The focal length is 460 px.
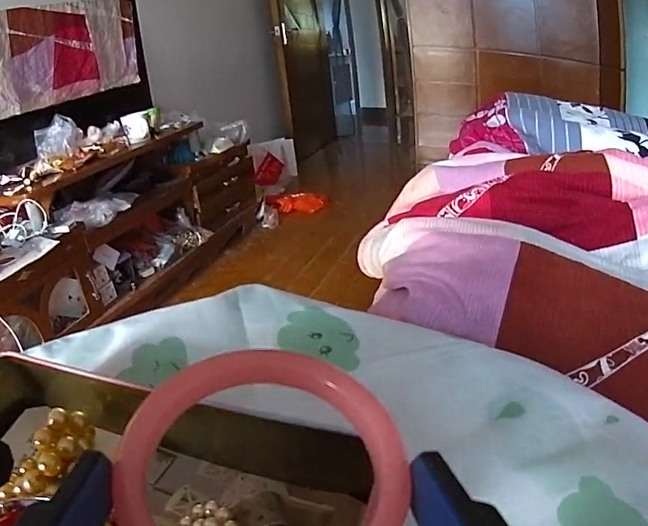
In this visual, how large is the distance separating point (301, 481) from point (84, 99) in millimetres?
1638

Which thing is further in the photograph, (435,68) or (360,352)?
(435,68)

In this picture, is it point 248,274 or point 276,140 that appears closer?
point 248,274

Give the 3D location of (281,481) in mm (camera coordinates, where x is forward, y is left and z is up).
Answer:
(172, 16, -89)

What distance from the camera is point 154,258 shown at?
4.964 ft

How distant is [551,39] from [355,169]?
5.227 feet

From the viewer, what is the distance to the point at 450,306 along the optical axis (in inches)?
16.04

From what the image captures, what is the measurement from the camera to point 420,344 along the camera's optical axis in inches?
9.83

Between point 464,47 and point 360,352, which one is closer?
point 360,352

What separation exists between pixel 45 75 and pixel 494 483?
161.1cm

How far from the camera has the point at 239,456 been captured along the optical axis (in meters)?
0.173

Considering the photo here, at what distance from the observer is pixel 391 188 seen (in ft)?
8.688

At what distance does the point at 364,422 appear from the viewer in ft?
0.402

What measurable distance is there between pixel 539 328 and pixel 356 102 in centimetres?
392.0

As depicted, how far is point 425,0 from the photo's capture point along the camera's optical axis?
2.485m

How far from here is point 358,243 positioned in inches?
75.65

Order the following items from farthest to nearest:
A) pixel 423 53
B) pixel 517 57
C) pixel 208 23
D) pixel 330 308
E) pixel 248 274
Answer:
pixel 423 53 → pixel 517 57 → pixel 208 23 → pixel 248 274 → pixel 330 308

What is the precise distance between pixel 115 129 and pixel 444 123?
6.918 feet

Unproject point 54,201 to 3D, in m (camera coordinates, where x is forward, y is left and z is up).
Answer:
(1.169, 0.773, 0.206)

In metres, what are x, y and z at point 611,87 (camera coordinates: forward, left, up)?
(2.184, -1.721, 1.096)

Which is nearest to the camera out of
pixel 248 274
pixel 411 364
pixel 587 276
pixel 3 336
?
pixel 411 364

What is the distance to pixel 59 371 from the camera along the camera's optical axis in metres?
0.181

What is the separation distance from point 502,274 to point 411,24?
2.709 metres
